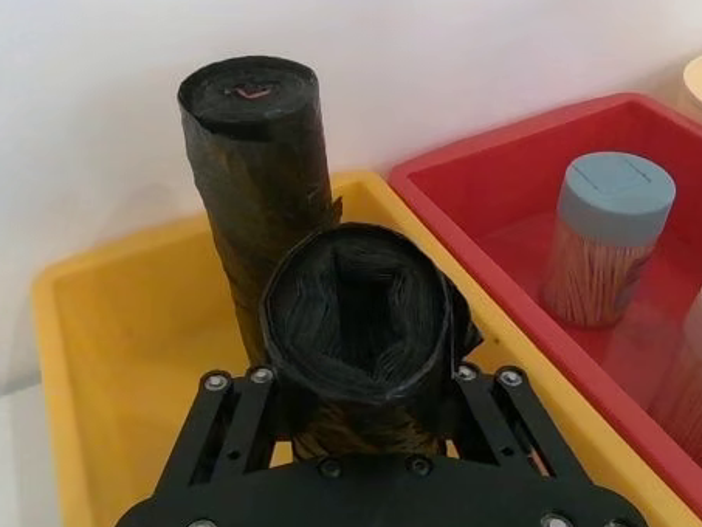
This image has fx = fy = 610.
What's the depth of pixel (439, 301) in this frame (millimeters)?
~148 millimetres

How far from pixel (620, 397) is pixel (439, 301) (millimeters)?
~116 millimetres

What depth does the camera see pixel (504, 121) at (millimeters)?
~369 millimetres

how far away is pixel (555, 265) from pixel (395, 320)
(Unit: millimeters)
~209 millimetres

Is pixel (250, 172) or pixel (555, 265) the nearer one?
pixel (250, 172)

Can you tell how far pixel (395, 320) is from the camera (millimeters)?
~146 millimetres

Tell me how far into the scene pixel (467, 24) sits, measured from the camera. (Unit: millimeters)
~314 millimetres

